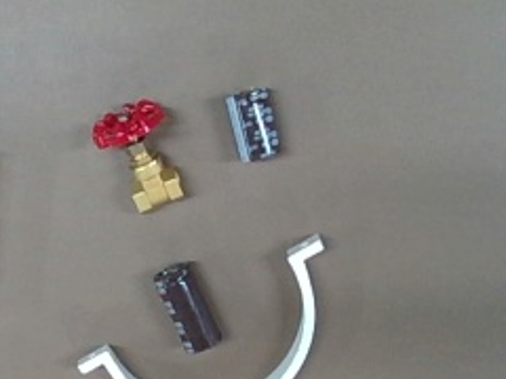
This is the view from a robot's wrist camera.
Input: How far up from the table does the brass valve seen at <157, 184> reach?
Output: Its top is 42mm up.
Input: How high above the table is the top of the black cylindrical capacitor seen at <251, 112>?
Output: It reaches 26mm.
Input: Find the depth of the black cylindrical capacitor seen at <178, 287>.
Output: The camera is 588mm from the black cylindrical capacitor seen at <178, 287>.
